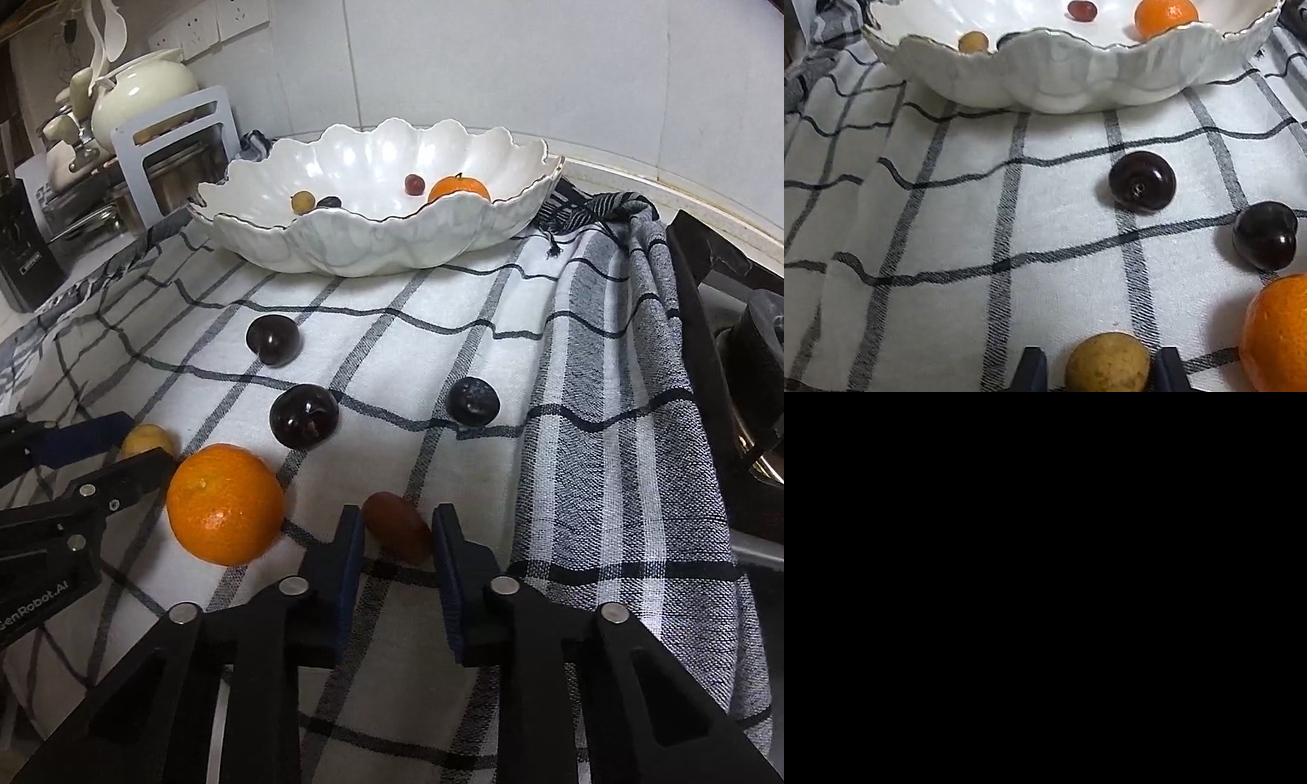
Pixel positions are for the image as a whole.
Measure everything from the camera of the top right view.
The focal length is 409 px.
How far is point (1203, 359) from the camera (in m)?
0.133
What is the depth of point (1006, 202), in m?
0.181
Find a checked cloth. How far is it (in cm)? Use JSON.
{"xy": [906, 268], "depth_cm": 15.9}
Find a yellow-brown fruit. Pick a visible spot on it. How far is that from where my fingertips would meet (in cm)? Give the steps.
Where the fingertips would meet: at (1098, 360), depth ≈ 13.1 cm
Yellow-brown fruit: at (1108, 373), depth ≈ 10.9 cm
Forward = object depth − fingertip depth = 10.9 − 13.1 = -2.2 cm
Right of the fingertips ≈ 0.3 cm
Down from the fingertips ≈ -0.2 cm
Distance = √(forward² + right² + down²) = √((-2.2)² + 0.3² + (-0.2)²) = 2.2 cm
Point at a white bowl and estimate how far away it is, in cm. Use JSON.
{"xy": [1078, 76], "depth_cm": 16.6}
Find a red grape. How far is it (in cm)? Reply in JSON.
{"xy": [1082, 10], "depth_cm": 29.7}
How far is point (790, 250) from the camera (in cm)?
17.0
